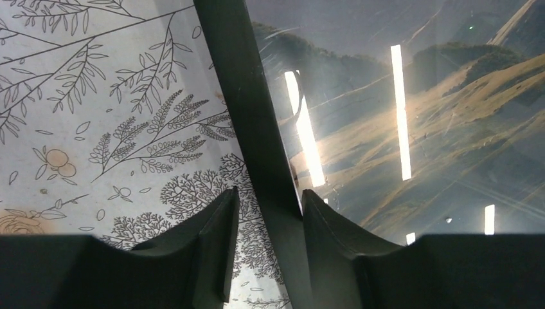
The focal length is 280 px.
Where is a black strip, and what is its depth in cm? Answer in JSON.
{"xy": [223, 17], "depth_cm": 12.8}
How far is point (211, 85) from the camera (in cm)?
14.2
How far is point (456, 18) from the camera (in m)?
0.150
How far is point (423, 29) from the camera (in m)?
0.149
